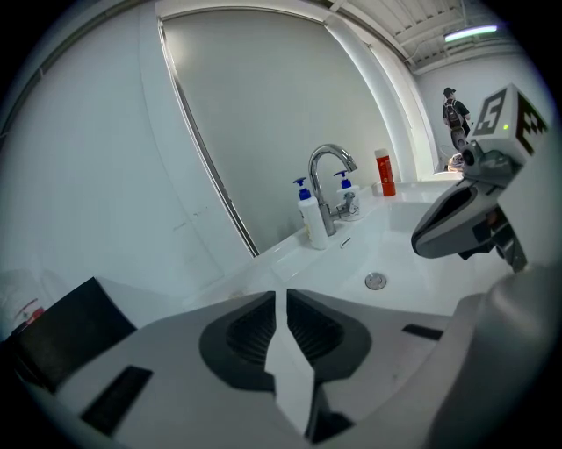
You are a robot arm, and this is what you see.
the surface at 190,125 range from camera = 369mm
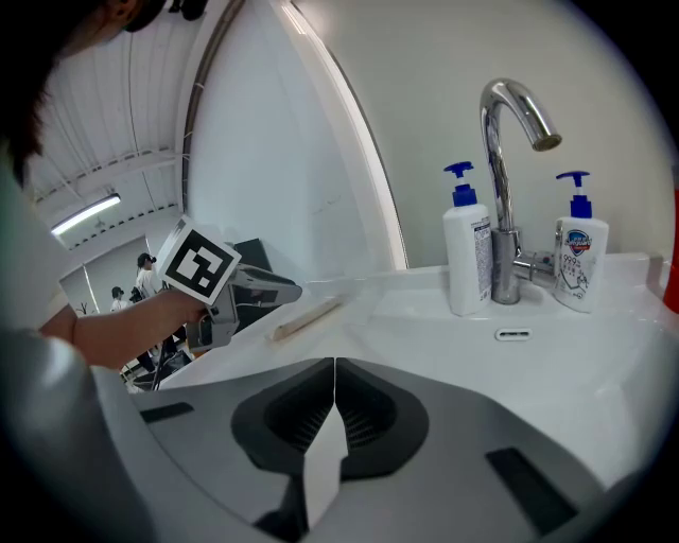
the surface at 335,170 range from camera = 341mm
